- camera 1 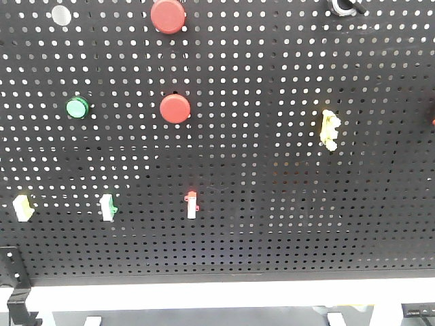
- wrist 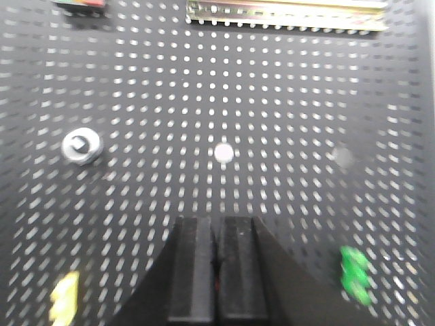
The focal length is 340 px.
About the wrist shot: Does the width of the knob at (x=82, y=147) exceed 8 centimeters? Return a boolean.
false
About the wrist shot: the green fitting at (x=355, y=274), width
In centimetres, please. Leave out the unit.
2.7
